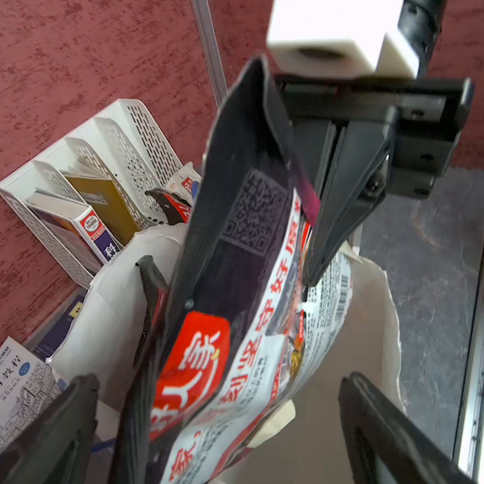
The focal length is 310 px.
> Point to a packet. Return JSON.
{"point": [239, 303]}
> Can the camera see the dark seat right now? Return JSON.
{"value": false}
